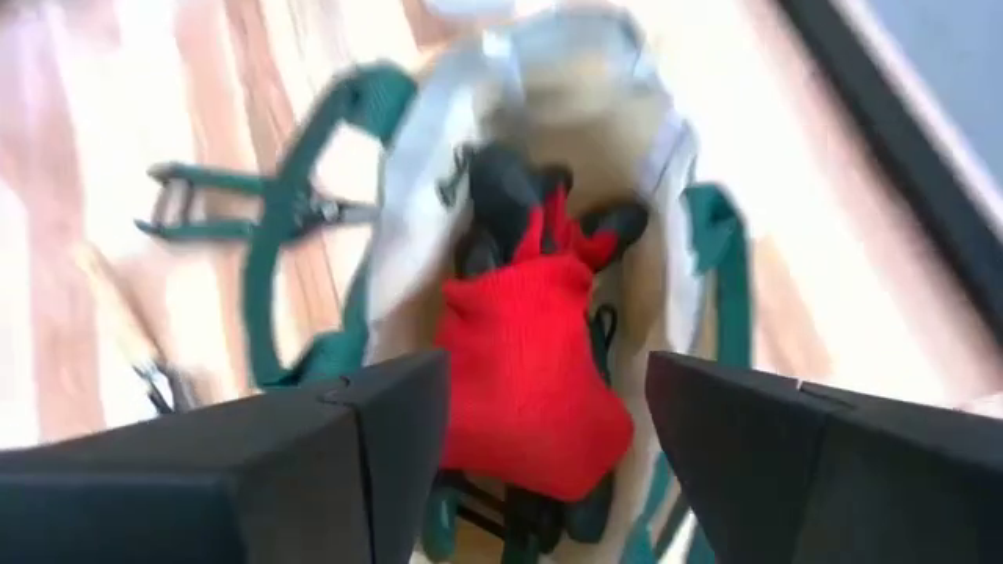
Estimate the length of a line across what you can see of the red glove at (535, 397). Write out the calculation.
Physical span ~ 9.2 cm
Opposite edges: (525, 231), (541, 492)
Apparent span = sqrt((541 - 525)**2 + (492 - 231)**2) = 261 px
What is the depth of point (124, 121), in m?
0.38
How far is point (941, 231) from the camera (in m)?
0.27
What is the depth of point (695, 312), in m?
0.15
